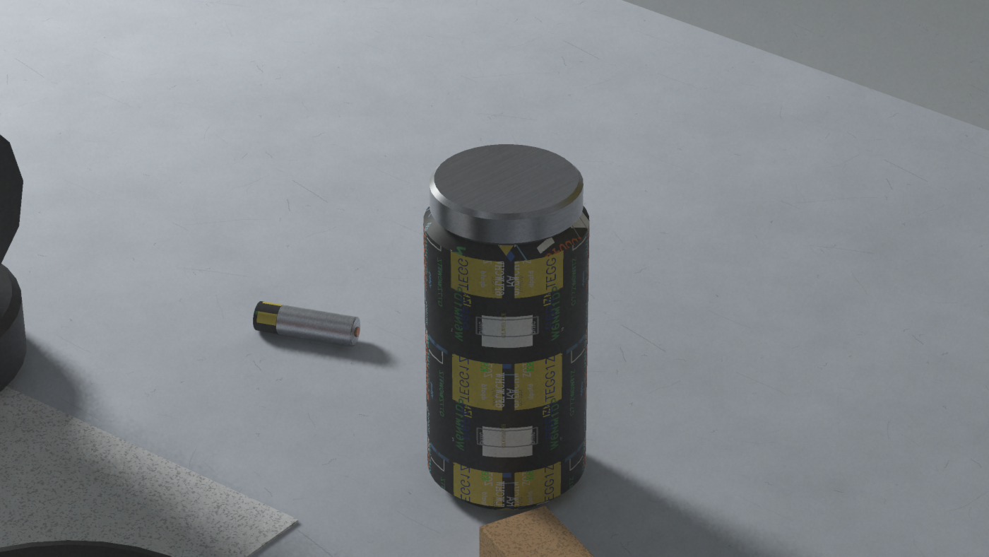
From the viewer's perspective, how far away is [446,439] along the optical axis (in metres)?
1.21

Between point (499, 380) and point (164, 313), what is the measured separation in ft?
0.81

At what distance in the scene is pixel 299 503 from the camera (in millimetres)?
1231

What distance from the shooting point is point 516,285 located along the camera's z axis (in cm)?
116.2

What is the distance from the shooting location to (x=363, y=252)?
1419 millimetres

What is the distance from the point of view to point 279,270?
4.607 ft

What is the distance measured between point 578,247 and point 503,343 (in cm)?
5.1

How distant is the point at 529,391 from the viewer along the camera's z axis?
1.19m

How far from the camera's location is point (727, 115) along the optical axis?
60.93 inches

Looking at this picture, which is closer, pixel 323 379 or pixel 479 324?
pixel 479 324

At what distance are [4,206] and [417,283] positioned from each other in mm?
223

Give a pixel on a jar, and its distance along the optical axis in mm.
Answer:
[506,326], 1171 mm

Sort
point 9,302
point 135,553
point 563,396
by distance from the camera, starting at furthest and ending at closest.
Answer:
point 9,302
point 563,396
point 135,553

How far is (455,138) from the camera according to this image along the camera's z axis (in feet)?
5.00

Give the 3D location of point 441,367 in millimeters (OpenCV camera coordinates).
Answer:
(-22, 38, 1198)

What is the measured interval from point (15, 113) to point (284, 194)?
0.18 m

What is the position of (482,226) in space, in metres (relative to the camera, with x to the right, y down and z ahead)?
(-0.005, -0.021, 1.152)

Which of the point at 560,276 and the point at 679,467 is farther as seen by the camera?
the point at 679,467
